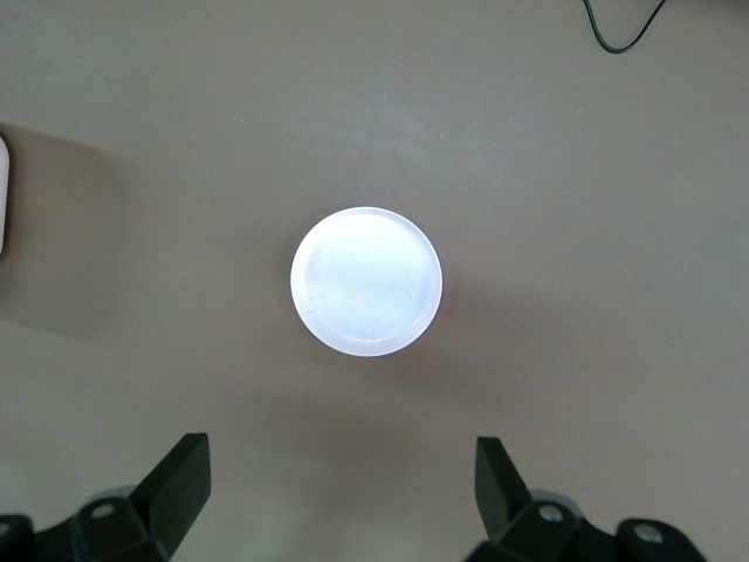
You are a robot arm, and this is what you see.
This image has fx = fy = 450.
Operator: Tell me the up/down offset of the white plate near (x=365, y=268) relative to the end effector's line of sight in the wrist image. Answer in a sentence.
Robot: From the hand camera's perspective, the white plate near (x=365, y=268) is offset from the gripper centerline by 3.1 cm up.
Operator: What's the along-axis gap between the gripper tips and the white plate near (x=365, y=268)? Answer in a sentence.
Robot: The approach-axis offset between the TCP and the white plate near (x=365, y=268) is 40.1 cm.
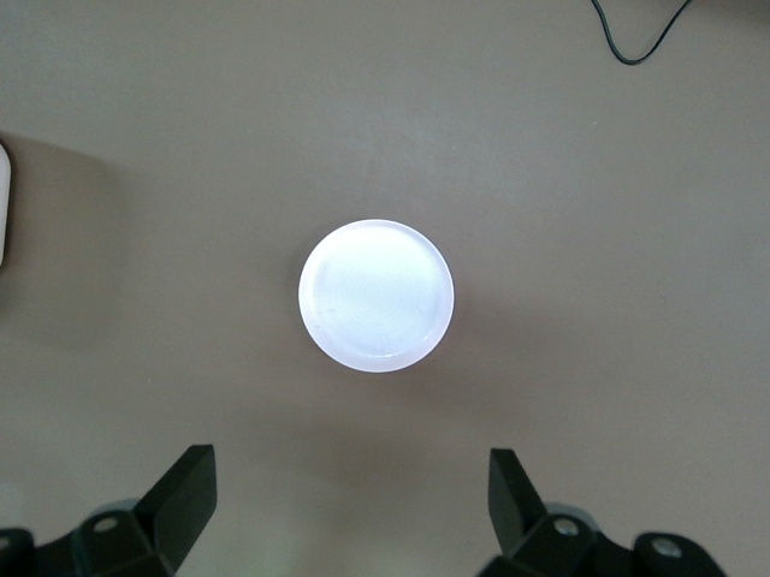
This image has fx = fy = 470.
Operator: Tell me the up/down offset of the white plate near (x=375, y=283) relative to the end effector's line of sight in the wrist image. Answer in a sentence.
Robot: From the hand camera's perspective, the white plate near (x=375, y=283) is offset from the gripper centerline by 2.2 cm up.
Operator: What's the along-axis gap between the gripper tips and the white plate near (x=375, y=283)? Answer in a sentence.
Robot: The approach-axis offset between the TCP and the white plate near (x=375, y=283) is 40.3 cm.
